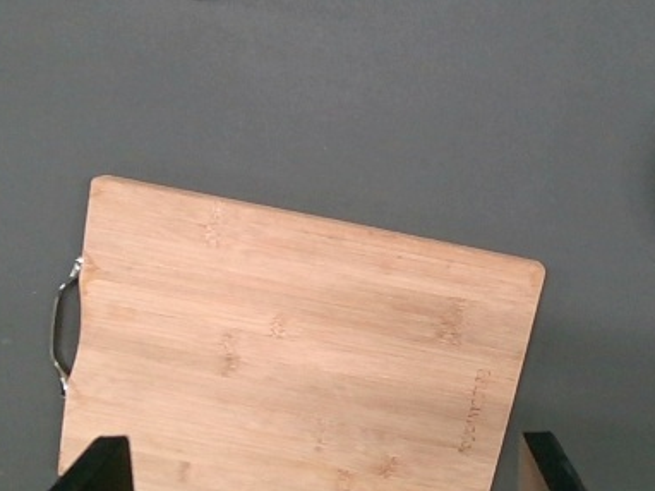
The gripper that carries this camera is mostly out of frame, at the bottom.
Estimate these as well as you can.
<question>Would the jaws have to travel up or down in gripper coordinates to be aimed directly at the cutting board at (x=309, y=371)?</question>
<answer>down</answer>
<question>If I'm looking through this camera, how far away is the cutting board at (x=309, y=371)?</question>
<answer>50.0 centimetres</answer>
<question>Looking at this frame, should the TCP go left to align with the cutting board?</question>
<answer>yes</answer>
